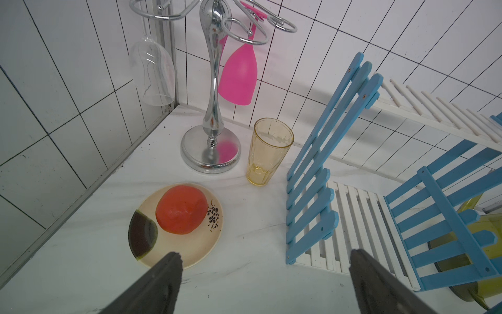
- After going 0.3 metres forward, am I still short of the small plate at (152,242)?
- no
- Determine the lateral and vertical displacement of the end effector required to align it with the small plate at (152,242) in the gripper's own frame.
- left 174 millimetres; down 160 millimetres
